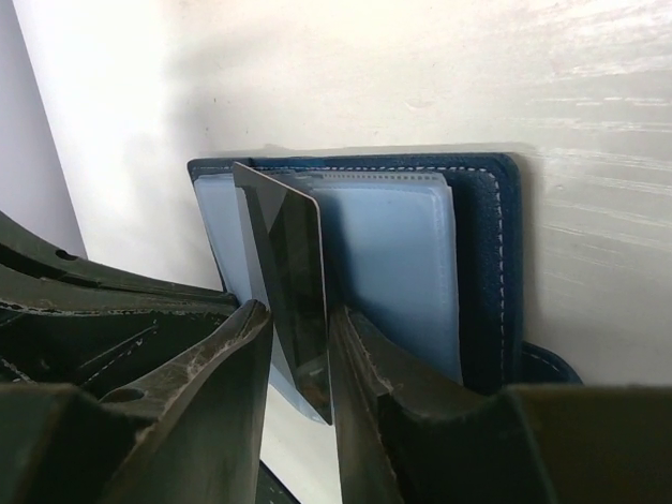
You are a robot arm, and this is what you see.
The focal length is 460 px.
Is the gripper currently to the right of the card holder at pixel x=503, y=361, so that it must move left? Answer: nope
